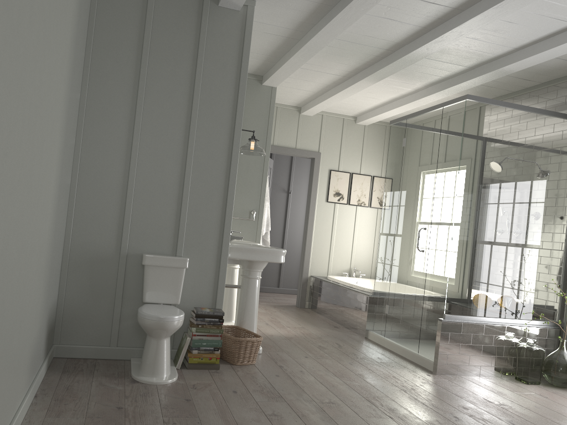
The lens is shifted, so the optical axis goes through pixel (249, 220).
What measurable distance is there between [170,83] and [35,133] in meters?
1.75

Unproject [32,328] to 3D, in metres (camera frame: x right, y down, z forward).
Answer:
(-1.09, 0.54, 2.46)

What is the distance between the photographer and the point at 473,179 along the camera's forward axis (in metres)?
4.15

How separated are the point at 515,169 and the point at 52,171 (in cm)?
376

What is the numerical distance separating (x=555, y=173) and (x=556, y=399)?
1.93m

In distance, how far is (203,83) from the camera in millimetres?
3663

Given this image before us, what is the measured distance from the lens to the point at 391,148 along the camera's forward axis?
17.1 ft

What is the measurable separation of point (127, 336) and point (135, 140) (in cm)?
142

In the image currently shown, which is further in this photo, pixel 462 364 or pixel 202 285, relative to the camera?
pixel 462 364

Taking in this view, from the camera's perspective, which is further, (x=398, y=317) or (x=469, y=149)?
(x=398, y=317)

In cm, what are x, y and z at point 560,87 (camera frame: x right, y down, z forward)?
(297, -126, 466)

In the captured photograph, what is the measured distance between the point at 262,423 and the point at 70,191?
6.61 feet

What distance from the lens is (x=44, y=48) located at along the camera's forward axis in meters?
1.98

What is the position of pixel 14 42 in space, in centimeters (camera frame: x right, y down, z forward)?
(-73, -55, 152)

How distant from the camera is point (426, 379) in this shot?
12.7 ft

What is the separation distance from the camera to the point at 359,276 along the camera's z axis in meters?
7.00

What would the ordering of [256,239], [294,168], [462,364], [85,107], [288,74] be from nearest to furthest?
1. [85,107]
2. [462,364]
3. [288,74]
4. [256,239]
5. [294,168]

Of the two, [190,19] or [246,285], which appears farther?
[246,285]

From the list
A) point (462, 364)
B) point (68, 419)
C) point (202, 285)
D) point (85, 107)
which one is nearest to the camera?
point (68, 419)

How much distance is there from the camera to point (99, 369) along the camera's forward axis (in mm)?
3275

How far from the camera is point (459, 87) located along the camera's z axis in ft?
16.3

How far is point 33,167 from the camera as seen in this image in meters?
2.03

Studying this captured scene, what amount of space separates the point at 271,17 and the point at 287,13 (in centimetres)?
18
